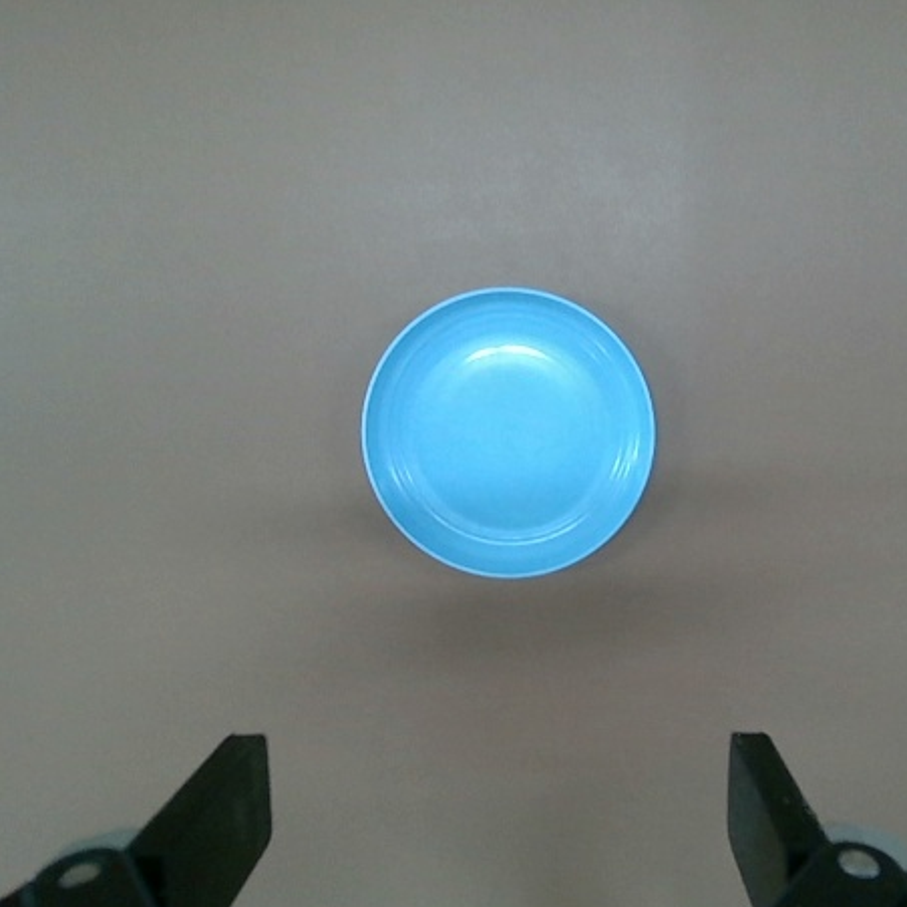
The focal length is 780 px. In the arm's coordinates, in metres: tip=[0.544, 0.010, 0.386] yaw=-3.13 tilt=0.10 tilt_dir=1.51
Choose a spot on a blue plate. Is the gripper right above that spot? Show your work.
Blue plate: pixel (509, 433)
Going straight down, the gripper lands at: (540, 442)
Error right in the image ~ -0.021 m
Error up in the image ~ 0.007 m
Image right, in the arm's axes = (cos(yaw), sin(yaw)) = (cos(-3.13), sin(-3.13)) = (-1.000, -0.012)
Image up, in the arm's axes = (-sin(yaw), cos(yaw)) = (0.012, -1.000)
Move = error right * image right + error up * image up = -0.021 * (-1.000, -0.012) + 0.007 * (0.012, -1.000) = (0.021, -0.007) m
Goal = tip + move = (0.544, 0.010) + (0.021, -0.007) = (0.565, 0.003) m
Length of the move = sqrt(0.021**2 + (-0.007)**2) = 0.022 m
Lined up (within 0.02 m)? 0.022 >= 0.02, so no
